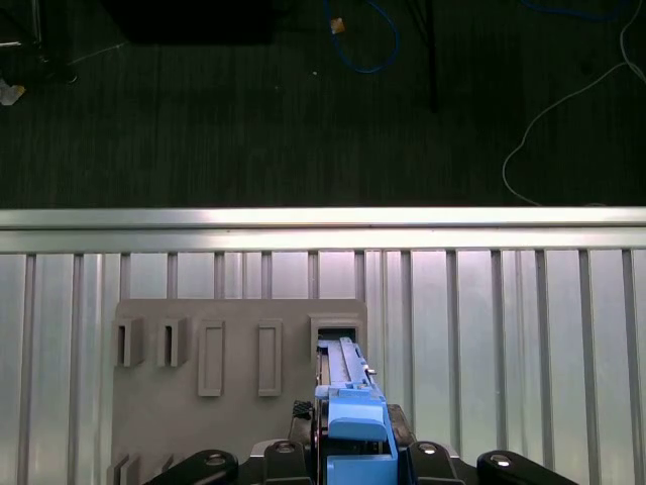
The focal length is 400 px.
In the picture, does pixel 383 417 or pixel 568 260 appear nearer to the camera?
pixel 383 417

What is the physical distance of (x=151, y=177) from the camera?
1168mm

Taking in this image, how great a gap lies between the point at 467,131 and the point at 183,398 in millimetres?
1155

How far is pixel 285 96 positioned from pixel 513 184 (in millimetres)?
742

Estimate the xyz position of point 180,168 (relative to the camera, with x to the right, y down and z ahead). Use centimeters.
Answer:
(-42.2, -23.4, 117.3)

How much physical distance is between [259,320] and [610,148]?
4.495ft

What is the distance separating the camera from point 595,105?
1.245 m

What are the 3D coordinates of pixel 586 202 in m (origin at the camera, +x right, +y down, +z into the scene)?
(0.816, -0.139, 1.224)

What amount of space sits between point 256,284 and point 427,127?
1.027m

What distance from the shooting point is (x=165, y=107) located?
118.0 centimetres

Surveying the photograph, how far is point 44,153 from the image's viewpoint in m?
1.155

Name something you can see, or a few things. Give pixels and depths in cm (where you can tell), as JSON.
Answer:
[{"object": "holder block", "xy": [243, 405], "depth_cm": 32.1}, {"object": "disk", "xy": [343, 369]}]

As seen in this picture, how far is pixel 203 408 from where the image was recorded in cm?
32.0

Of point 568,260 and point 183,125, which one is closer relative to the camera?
point 568,260

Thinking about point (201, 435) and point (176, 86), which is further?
point (176, 86)

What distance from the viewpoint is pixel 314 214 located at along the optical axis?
13.53 inches

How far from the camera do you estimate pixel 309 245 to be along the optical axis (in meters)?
0.343

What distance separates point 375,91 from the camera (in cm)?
120.9
